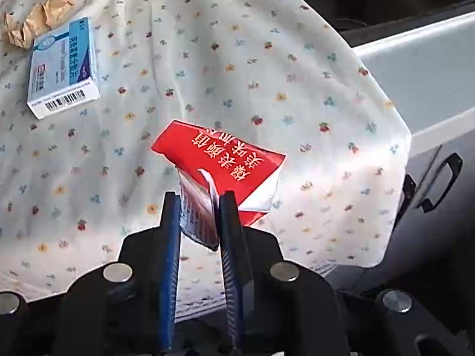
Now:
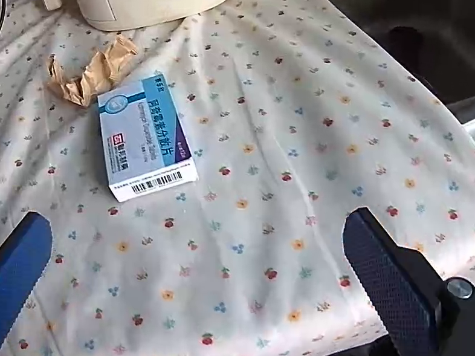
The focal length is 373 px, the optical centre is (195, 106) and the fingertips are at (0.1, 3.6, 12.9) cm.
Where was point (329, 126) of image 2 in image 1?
[215, 50]
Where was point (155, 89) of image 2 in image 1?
[77, 29]
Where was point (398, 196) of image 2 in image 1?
[267, 108]
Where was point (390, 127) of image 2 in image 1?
[272, 48]
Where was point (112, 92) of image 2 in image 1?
[45, 34]
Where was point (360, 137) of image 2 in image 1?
[242, 58]
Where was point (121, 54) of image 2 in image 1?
[59, 5]
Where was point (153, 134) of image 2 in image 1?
[66, 62]
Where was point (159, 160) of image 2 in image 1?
[66, 81]
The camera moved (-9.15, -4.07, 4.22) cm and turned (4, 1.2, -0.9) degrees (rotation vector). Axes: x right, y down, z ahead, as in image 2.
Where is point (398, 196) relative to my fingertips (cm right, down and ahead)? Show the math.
In image 1: (267, 108)
Lens distortion: too large to triangulate
Depth by eye ≈ 21.8 cm
Right of the camera ≈ 13.6 cm
Down from the camera ≈ 6.0 cm
Offset = (right, down, depth) − fingertips = (13.6, 6.0, 21.8) − (0.1, 3.6, 12.9) = (13.5, 2.4, 8.9) cm
Between the fingers? no
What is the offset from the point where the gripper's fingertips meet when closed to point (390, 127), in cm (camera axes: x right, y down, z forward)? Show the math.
In image 1: (272, 48)
Lens distortion: too large to triangulate
Depth by eye ≈ 25.4 cm
Right of the camera ≈ 14.8 cm
Down from the camera ≈ 1.6 cm
Offset = (right, down, depth) − fingertips = (14.8, 1.6, 25.4) − (0.1, 3.6, 12.9) = (14.7, -2.0, 12.5) cm
Between the fingers? no
